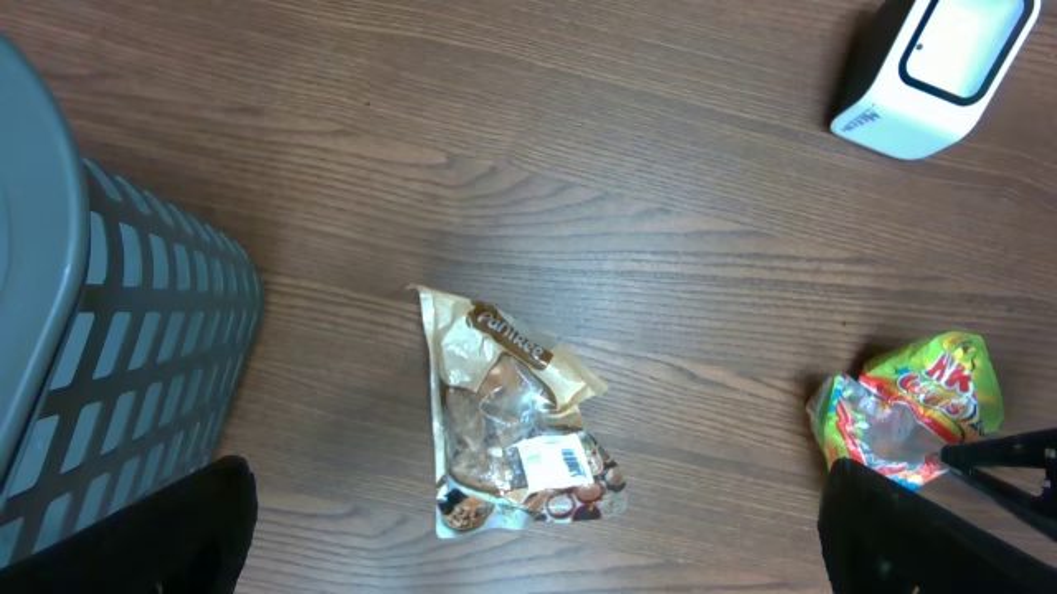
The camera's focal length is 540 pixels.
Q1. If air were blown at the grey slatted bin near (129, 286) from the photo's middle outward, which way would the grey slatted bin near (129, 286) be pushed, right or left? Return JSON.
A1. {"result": "left"}

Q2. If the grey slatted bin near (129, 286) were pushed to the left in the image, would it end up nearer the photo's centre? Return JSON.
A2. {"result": "no"}

